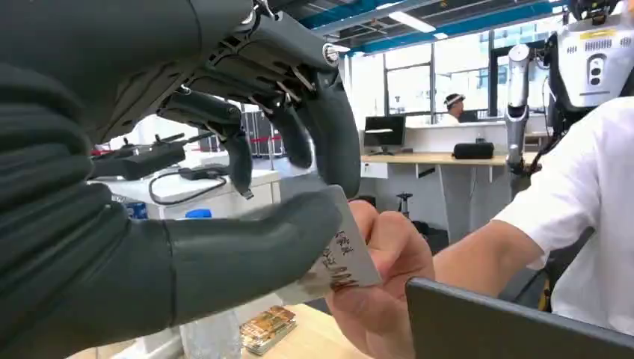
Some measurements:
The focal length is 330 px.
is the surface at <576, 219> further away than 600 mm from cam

no

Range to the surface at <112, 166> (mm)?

564 mm

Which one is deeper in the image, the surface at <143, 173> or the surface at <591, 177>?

the surface at <143, 173>

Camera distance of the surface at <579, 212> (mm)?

424 mm

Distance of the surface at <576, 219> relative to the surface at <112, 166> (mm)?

717 mm

